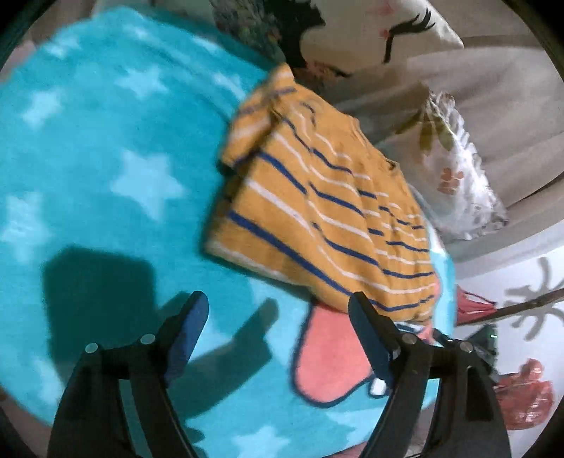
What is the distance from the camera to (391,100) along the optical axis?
0.31 m

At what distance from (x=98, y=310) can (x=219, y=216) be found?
10.3 centimetres

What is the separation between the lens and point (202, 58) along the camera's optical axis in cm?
18.1

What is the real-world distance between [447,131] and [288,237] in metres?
0.38

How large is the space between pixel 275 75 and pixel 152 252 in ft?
0.72

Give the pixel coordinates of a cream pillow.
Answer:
[380, 32]

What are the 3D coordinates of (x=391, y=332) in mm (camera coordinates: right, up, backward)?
(45, -38, -72)

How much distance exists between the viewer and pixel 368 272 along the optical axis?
194 millimetres

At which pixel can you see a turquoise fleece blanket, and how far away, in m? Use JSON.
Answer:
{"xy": [105, 158], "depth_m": 0.110}

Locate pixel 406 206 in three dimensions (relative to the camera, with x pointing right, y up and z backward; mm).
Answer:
(229, 53, -339)

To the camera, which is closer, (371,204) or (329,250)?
(329,250)

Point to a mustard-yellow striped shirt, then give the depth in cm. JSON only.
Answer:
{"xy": [317, 211], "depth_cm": 18.1}

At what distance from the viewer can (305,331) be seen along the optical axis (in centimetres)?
16.5

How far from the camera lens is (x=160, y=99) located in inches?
5.70

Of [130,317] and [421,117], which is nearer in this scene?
[130,317]

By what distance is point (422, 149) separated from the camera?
0.33 m

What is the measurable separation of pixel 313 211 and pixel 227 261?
0.259 feet

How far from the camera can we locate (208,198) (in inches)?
5.99

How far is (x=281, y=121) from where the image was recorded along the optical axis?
167 mm

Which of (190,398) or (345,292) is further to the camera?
(345,292)

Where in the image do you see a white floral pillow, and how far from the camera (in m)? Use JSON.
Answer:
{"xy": [454, 176], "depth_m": 0.338}
